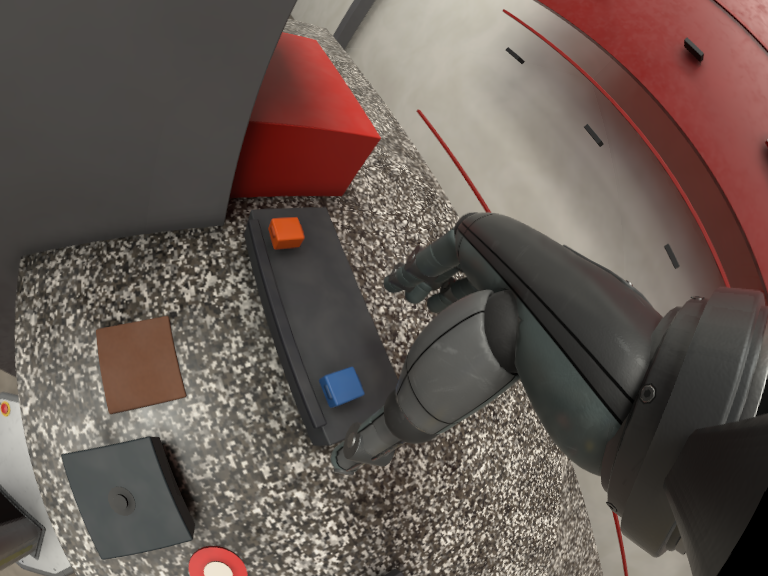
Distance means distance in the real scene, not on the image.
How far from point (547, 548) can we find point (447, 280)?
1.845ft

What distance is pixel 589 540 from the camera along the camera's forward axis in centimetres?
41.9

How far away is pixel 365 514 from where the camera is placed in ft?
0.908

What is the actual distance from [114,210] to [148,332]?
13.7 cm

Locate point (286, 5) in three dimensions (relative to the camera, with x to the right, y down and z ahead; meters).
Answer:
(-0.070, -0.203, 0.145)

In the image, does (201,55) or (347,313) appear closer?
(201,55)

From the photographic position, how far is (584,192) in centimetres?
121.6

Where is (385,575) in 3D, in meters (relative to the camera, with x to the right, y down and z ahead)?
(0.002, 0.320, 0.234)

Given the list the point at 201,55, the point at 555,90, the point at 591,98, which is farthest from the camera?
the point at 555,90

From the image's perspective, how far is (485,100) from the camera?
1.514 meters

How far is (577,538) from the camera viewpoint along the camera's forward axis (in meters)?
0.406

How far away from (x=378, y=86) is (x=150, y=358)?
261.6cm

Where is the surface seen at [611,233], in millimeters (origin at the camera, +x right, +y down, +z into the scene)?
(1069, -256, 1148)

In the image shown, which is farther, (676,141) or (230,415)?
(676,141)

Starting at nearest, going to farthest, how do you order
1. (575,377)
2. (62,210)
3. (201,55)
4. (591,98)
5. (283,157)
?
(575,377), (201,55), (62,210), (283,157), (591,98)

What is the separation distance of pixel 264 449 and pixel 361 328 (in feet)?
0.540

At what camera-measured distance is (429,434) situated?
0.108 meters

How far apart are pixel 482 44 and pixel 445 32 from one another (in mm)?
358

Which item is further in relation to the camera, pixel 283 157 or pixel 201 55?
pixel 283 157

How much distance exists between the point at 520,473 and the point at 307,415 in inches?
15.16

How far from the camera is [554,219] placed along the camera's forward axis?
137.0 cm

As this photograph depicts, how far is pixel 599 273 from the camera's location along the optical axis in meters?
0.069

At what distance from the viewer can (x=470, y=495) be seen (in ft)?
1.153
